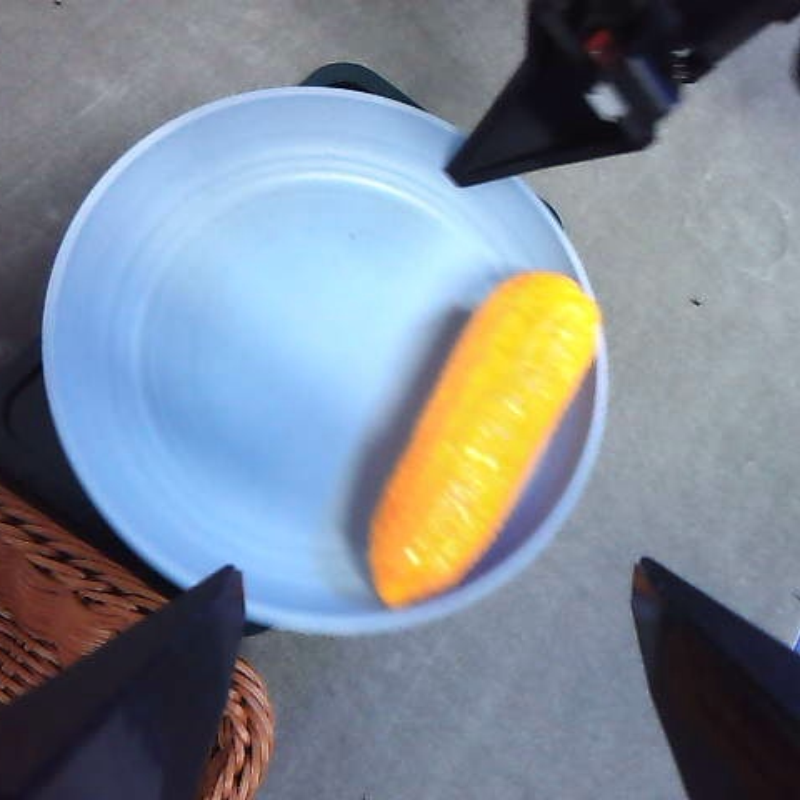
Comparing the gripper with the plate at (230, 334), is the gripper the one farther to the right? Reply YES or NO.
YES.

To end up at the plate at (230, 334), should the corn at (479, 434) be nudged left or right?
Left.

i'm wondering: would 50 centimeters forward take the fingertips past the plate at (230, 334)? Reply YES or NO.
YES.

